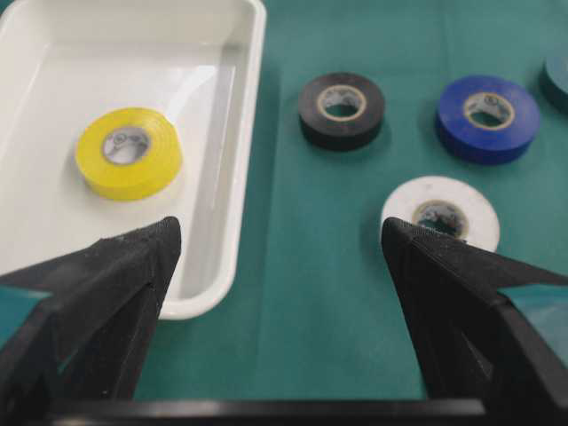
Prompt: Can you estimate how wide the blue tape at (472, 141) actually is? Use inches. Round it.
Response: 3 in

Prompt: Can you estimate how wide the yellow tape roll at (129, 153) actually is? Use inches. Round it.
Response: 3 in

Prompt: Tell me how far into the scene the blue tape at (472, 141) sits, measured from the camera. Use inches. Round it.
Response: 16 in

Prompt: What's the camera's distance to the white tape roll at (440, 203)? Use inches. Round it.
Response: 15 in

